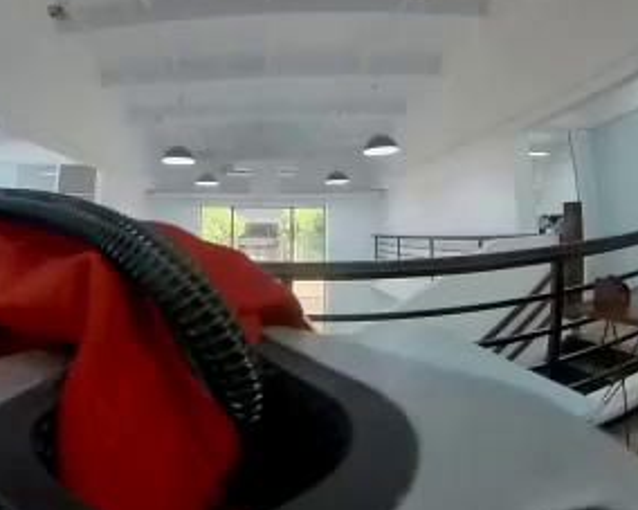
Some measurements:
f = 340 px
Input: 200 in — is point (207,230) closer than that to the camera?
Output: No.
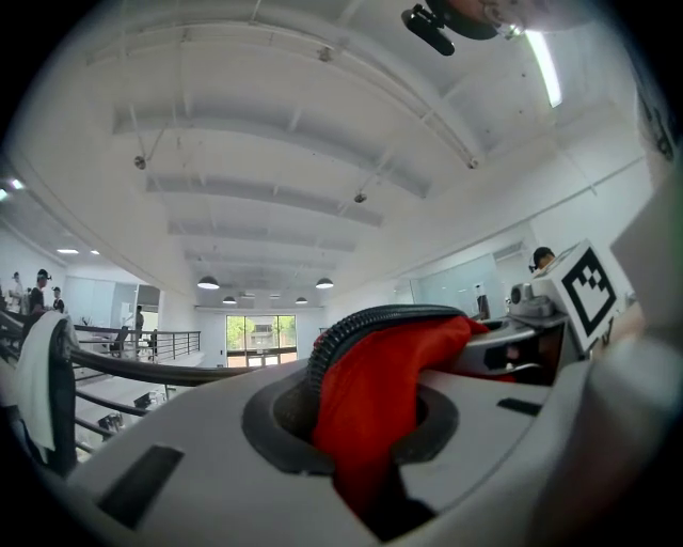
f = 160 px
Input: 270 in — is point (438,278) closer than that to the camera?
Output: Yes.
